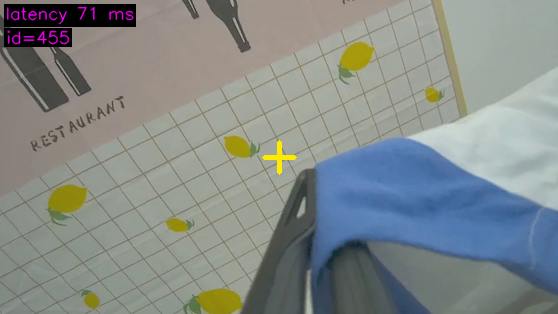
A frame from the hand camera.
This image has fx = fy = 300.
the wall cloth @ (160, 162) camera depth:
22.9in
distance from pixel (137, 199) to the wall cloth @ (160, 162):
3.4in
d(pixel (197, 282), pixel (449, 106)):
26.5in
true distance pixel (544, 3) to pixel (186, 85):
34.2in
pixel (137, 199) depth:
23.4in
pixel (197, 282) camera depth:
26.5in
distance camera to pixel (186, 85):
21.6in
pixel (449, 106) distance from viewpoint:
25.2in
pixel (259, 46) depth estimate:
21.6in
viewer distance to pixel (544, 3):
26.6in
